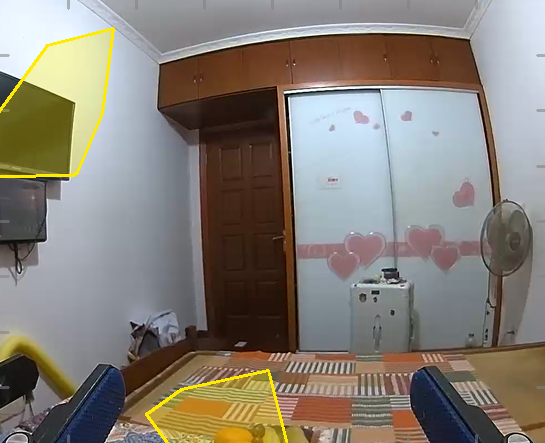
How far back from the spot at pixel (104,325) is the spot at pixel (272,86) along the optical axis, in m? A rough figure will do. 0.7 m
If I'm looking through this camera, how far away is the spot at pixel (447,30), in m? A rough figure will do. 2.2 m
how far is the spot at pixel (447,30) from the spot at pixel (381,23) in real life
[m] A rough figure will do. 0.5 m
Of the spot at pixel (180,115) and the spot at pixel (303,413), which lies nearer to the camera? the spot at pixel (303,413)
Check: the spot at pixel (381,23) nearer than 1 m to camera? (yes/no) no
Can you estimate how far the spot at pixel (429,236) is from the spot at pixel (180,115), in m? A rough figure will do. 2.3 m
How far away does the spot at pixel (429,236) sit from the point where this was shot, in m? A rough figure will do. 2.2 m
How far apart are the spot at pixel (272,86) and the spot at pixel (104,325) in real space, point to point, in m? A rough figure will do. 2.0 m
